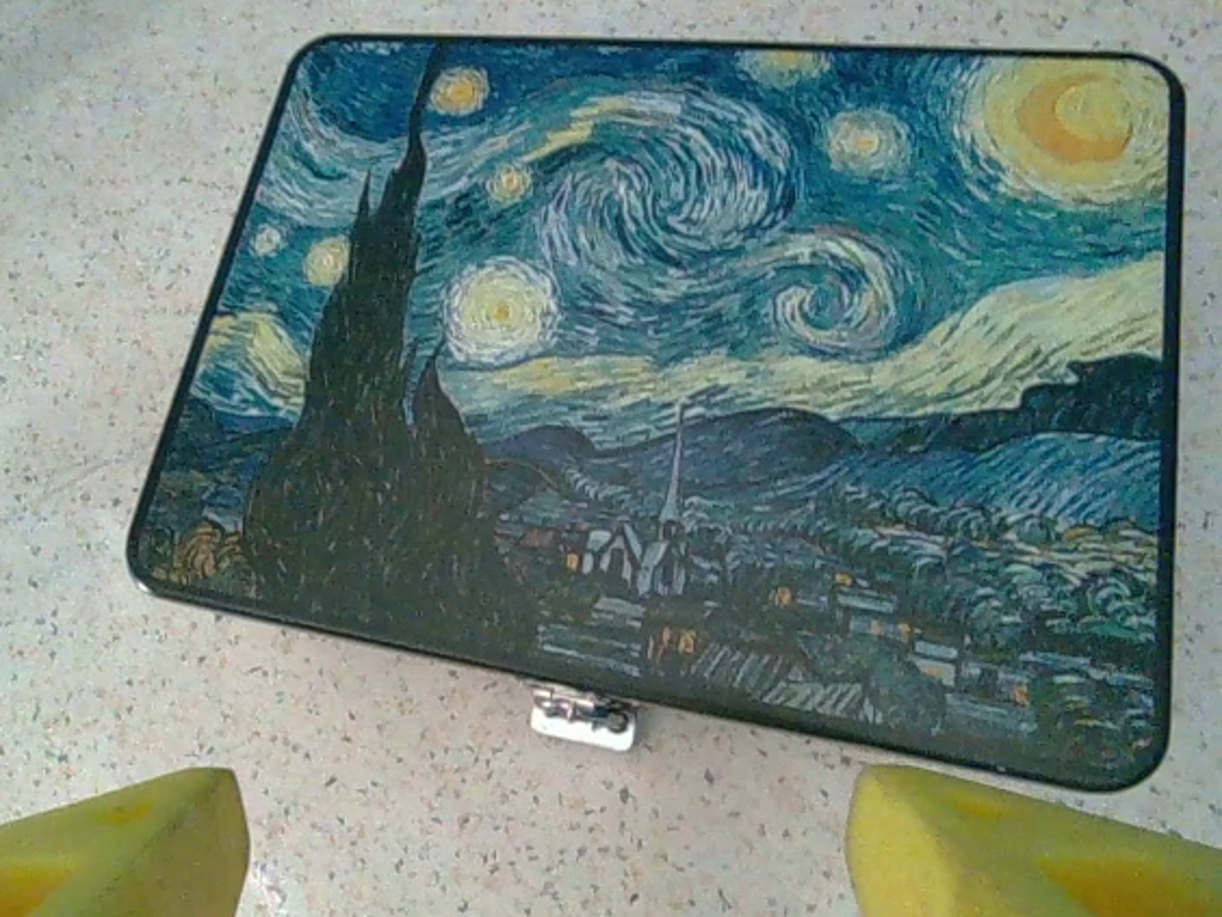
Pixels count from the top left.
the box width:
24 centimeters
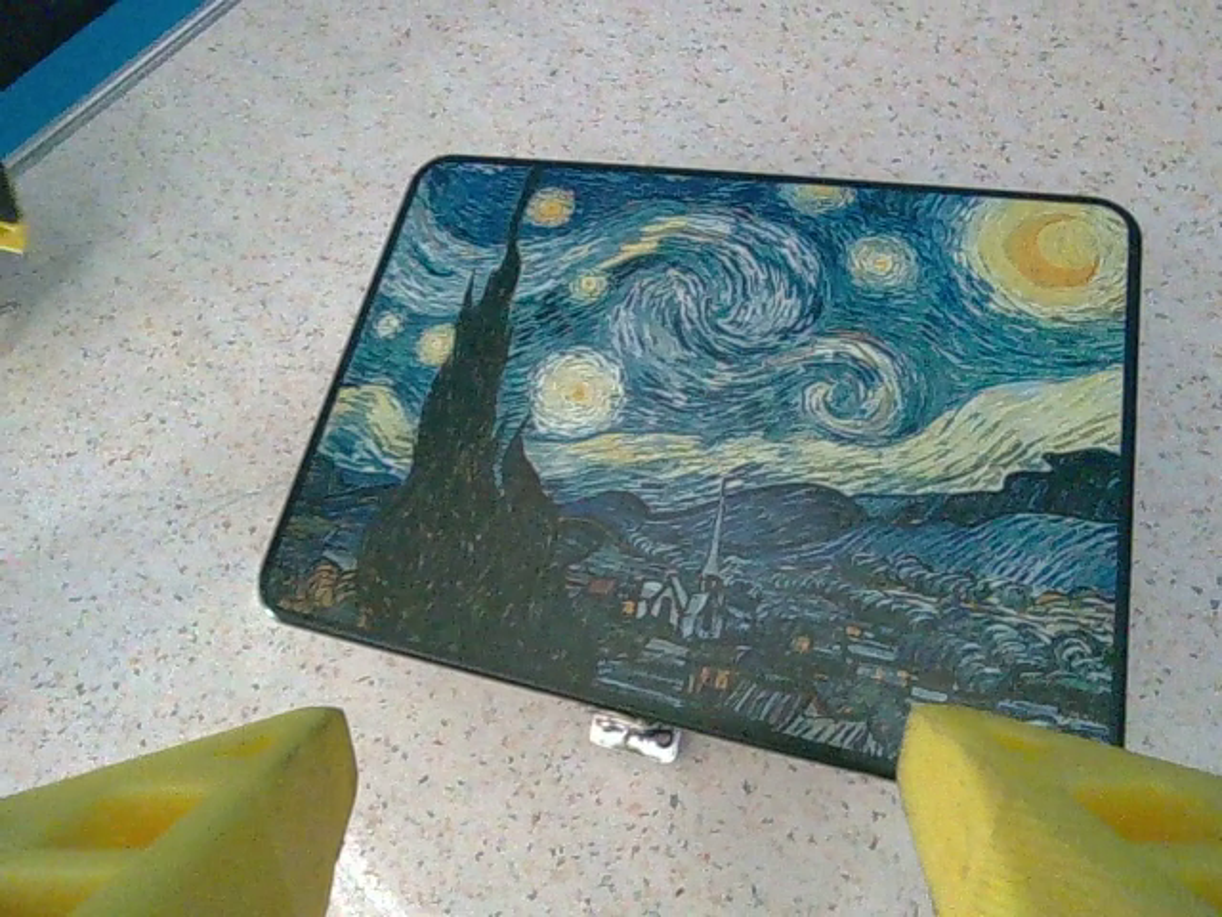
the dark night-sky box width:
24 centimeters
